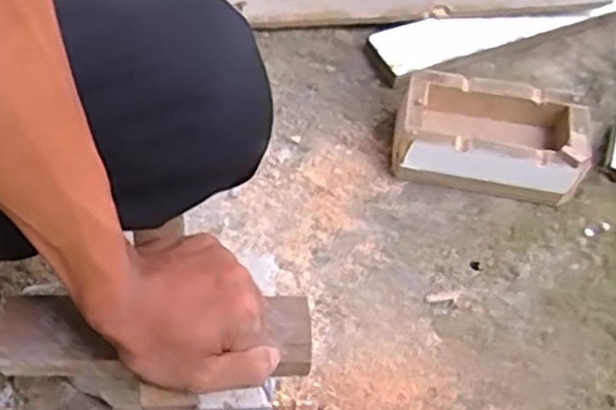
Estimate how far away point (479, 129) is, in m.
0.634
